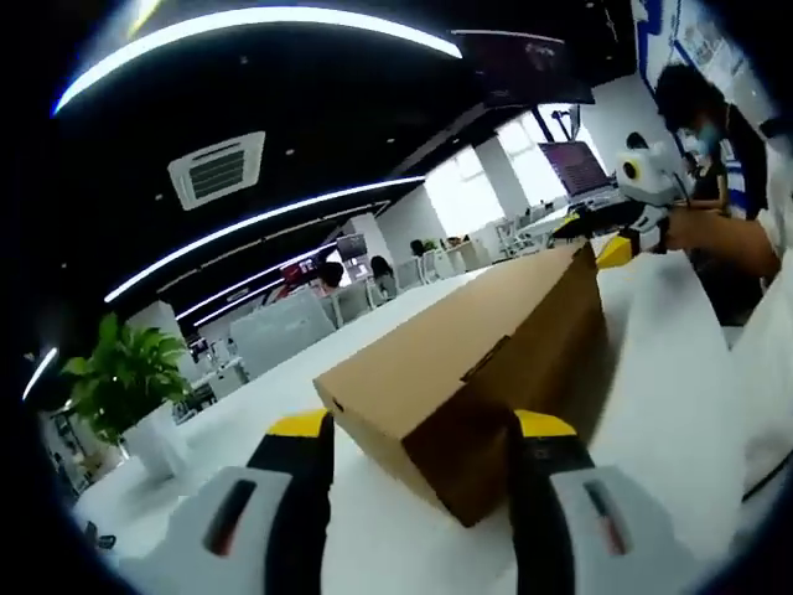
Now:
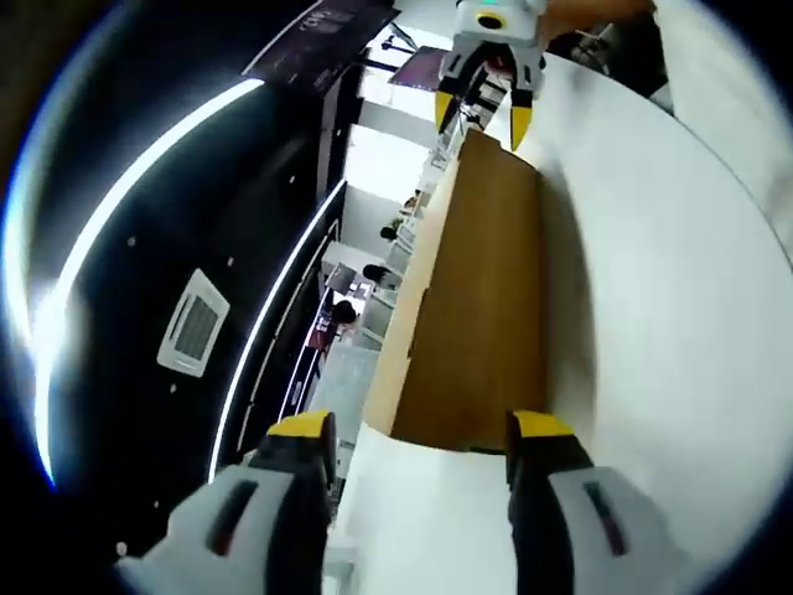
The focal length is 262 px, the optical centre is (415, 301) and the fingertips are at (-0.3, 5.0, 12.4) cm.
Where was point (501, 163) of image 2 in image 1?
[591, 284]
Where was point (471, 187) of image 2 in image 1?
[565, 290]
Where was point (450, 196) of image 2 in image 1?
[550, 286]
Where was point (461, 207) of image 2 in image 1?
[551, 300]
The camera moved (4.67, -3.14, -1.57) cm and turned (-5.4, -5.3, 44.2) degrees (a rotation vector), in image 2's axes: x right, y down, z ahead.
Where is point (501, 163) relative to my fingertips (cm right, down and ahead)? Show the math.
In image 1: (591, 284)
Lens distortion: too large to triangulate
Depth ≈ 22.9 cm
Right of the camera ≈ 8.7 cm
Down from the camera ≈ -14.1 cm
Offset = (right, down, depth) - fingertips = (8.7, -14.1, 22.9) - (-0.3, 5.0, 12.4) = (9.0, -19.1, 10.5) cm
Would closing now pinch that exact spot? no
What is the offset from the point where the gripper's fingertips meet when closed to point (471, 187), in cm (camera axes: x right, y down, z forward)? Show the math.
In image 1: (565, 290)
Lens distortion: too large to triangulate
Depth ≈ 19.4 cm
Right of the camera ≈ 4.5 cm
Down from the camera ≈ -9.2 cm
Offset = (right, down, depth) - fingertips = (4.5, -9.2, 19.4) - (-0.3, 5.0, 12.4) = (4.8, -14.2, 7.0) cm
Would closing now pinch that exact spot? no
